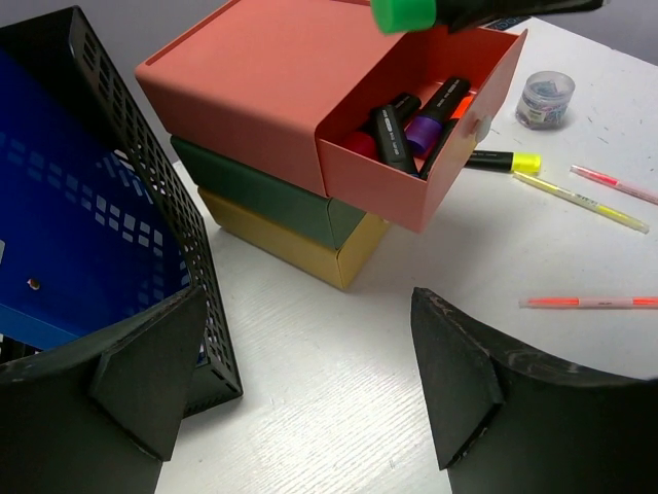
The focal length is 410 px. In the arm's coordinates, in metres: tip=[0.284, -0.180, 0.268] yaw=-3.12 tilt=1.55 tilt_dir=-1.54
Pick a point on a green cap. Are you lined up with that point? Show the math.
Green cap: at (396, 15)
Where the gripper would land, going straight down: (353, 451)
Gap right in the image ≈ 0.048 m
Gap up in the image ≈ 0.151 m
Image right, in the arm's axes = (cos(yaw), sin(yaw)) = (cos(-3.12), sin(-3.12)) = (-1.000, -0.022)
Image up, in the arm's axes = (-sin(yaw), cos(yaw)) = (0.022, -1.000)
Move = gap right · image right + gap up · image up = 0.048 · (-1.000, -0.022) + 0.151 · (0.022, -1.000) = (-0.045, -0.152) m
New position = tip + move = (0.284, -0.180) + (-0.045, -0.152) = (0.239, -0.332) m
Distance to move = √((-0.045)² + (-0.152)²) = 0.159 m
Lined up (within 0.02 m)? 0.159 ≥ 0.02, so no
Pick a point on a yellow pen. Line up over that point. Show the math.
Yellow pen: at (565, 195)
Where the gripper would land, going straight down: (353, 451)
Gap right in the image ≈ 0.263 m
Gap up in the image ≈ 0.267 m
Image right, in the arm's axes = (cos(yaw), sin(yaw)) = (cos(-3.12), sin(-3.12)) = (-1.000, -0.022)
Image up, in the arm's axes = (-sin(yaw), cos(yaw)) = (0.022, -1.000)
Move = gap right · image right + gap up · image up = 0.263 · (-1.000, -0.022) + 0.267 · (0.022, -1.000) = (-0.257, -0.273) m
New position = tip + move = (0.284, -0.180) + (-0.257, -0.273) = (0.027, -0.453) m
Distance to move = √((-0.257)² + (-0.273)²) = 0.375 m
Lined up before moving (within 0.02 m)? 0.375 ≥ 0.02, so no
